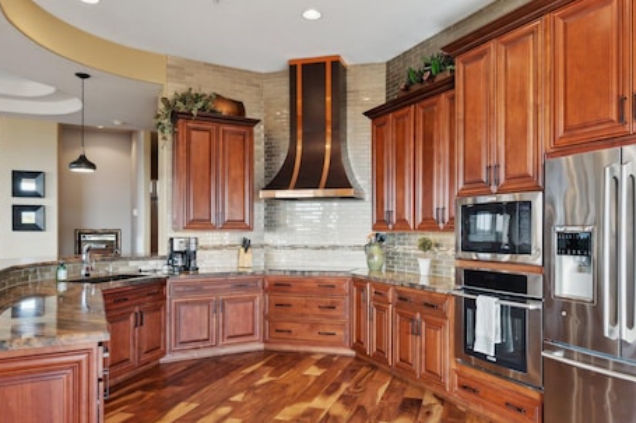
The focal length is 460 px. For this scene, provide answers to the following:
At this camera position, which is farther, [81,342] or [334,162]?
[334,162]

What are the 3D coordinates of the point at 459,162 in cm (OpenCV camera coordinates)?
(102, -35, 326)

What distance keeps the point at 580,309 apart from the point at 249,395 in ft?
8.09

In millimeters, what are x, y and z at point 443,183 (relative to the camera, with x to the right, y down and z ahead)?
(1047, -229, 3742)

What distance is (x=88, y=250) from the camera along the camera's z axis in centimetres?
439

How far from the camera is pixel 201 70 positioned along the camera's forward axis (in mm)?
5404

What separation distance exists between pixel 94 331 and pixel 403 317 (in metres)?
2.56

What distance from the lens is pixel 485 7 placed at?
12.7 ft

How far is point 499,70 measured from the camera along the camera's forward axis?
9.68ft

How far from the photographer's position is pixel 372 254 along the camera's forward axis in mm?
4614

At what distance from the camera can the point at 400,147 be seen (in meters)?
4.27

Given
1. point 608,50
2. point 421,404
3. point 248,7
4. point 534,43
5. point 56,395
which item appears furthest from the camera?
point 248,7

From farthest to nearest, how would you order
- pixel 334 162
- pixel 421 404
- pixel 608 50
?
1. pixel 334 162
2. pixel 421 404
3. pixel 608 50

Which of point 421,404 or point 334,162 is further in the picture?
point 334,162

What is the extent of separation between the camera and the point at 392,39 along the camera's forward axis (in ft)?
15.0

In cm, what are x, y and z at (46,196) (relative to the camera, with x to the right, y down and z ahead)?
(-440, -24, 770)

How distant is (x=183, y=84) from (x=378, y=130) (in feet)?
7.55

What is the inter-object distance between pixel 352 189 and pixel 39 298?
2904mm

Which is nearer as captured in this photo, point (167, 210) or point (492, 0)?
point (492, 0)

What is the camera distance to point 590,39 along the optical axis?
2410mm

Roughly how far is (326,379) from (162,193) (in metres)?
2.80

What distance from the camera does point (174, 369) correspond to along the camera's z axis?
4279 millimetres

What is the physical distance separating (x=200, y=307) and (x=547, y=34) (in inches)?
149
